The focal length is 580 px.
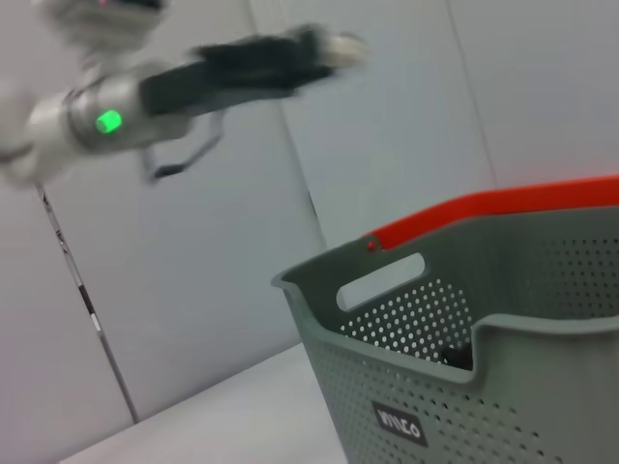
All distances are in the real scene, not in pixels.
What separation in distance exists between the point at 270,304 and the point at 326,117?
0.313m

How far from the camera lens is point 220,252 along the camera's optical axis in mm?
905

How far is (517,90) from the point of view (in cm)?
56.1

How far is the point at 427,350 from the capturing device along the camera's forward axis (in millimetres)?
611

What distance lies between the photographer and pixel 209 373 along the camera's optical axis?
2.971ft

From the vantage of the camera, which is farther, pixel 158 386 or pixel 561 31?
pixel 158 386

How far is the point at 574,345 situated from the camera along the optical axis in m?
0.245

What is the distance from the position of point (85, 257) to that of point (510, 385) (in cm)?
68.6

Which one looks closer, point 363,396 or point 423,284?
point 363,396

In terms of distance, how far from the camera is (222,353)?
914 millimetres

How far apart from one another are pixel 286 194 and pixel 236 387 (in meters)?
0.309

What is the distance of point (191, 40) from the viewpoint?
872mm

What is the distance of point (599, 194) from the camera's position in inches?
19.56

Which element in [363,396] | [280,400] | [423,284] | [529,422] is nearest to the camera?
[529,422]

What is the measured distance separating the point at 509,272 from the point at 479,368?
326 mm

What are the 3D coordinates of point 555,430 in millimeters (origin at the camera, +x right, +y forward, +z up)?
(111, 273, -91)

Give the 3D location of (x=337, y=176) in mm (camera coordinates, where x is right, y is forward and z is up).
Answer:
(32, 872, 86)
